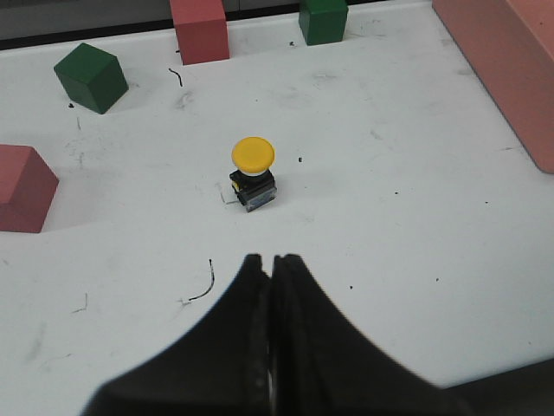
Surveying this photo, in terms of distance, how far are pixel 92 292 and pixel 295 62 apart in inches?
13.78

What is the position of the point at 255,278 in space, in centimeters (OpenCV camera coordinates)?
(-0.5, 2.2, 10.3)

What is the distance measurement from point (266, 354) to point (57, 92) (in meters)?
0.517

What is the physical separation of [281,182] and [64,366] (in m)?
0.253

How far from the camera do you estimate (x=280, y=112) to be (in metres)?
0.495

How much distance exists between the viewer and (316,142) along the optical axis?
0.474 m

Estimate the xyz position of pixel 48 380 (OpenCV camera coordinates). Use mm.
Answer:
(-184, 153, 343)

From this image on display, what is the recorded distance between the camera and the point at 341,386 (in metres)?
0.061

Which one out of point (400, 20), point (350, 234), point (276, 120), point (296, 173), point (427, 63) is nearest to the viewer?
point (350, 234)

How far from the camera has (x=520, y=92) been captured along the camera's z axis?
0.462m

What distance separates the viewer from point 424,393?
2.32 inches

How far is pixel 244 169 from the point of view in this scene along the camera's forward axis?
0.368m

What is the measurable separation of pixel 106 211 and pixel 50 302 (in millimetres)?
96

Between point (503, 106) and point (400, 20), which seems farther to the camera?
point (400, 20)

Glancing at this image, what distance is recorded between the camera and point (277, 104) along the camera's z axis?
19.73 inches

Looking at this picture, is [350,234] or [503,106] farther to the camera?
[503,106]

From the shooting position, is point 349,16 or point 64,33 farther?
point 349,16

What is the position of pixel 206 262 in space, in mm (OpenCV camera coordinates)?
(-67, 69, 398)

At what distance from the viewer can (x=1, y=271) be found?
1.272 feet

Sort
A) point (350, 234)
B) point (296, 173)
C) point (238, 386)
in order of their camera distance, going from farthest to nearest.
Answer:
point (296, 173) > point (350, 234) > point (238, 386)

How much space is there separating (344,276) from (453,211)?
13.5 centimetres

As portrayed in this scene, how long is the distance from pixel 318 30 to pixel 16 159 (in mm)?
366

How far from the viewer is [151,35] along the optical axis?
55.2 cm
